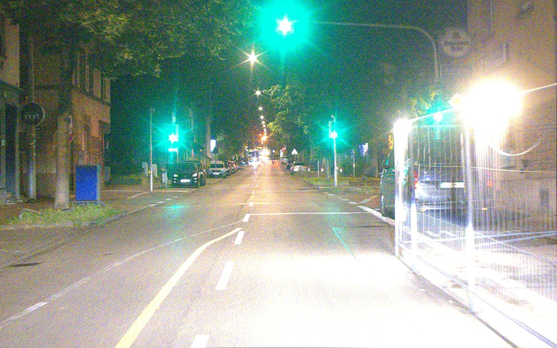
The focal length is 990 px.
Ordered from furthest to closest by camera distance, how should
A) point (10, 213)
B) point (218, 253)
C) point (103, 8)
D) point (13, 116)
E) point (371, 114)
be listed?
point (371, 114) → point (13, 116) → point (10, 213) → point (103, 8) → point (218, 253)

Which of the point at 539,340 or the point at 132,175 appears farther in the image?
the point at 132,175

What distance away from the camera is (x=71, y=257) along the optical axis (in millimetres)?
16527

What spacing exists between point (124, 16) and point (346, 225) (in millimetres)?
6885

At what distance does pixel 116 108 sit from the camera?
5322 centimetres

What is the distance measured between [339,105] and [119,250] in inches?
1573

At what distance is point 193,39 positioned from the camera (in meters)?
25.8

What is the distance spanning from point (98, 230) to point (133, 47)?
4577 mm

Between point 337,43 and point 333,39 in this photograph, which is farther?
point 337,43

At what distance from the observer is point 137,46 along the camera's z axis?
90.5 feet

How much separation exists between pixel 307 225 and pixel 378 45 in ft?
125

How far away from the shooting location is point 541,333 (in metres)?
8.60

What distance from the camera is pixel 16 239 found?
19907 millimetres

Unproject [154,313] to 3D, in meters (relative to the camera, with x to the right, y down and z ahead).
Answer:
(-1.22, 1.42, 9.94)

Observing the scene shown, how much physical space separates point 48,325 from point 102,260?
657 cm

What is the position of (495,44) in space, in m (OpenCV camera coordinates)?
(6.65, -3.80, 30.14)

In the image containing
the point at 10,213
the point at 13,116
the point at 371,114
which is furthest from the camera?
the point at 371,114

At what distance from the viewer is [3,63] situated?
98.3ft

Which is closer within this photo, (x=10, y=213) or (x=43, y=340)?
(x=43, y=340)

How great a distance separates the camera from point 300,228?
70.5ft

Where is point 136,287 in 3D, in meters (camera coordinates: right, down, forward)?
(-1.70, 1.41, 12.05)

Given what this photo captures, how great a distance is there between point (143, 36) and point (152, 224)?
5.66 metres

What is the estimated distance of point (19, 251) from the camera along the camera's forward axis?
58.7ft
